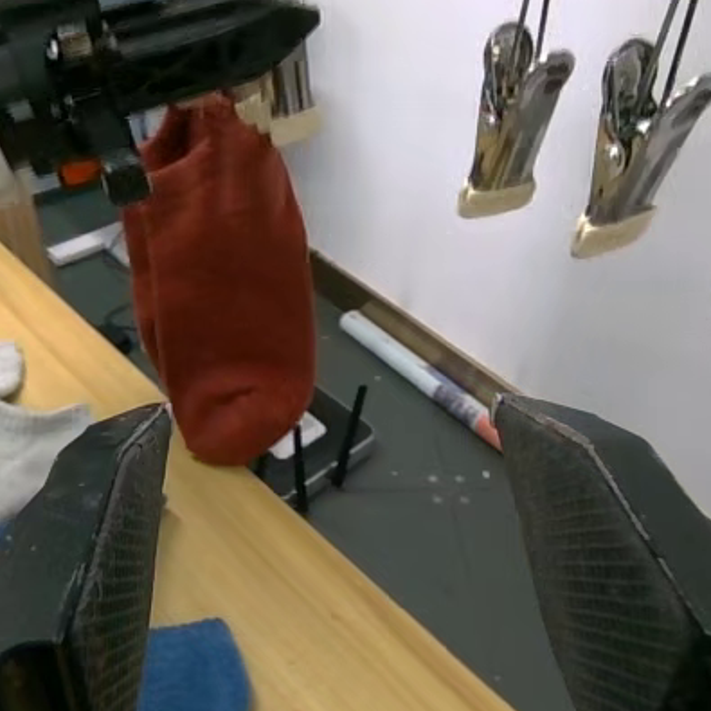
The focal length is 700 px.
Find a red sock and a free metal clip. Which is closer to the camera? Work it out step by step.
Red sock: at (227, 258), depth ≈ 33.6 cm
Free metal clip: at (522, 83), depth ≈ 21.0 cm
Depths: 21.0 < 33.6
Closer to the camera: free metal clip
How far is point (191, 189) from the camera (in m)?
0.315
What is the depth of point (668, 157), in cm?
20.5
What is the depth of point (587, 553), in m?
0.074
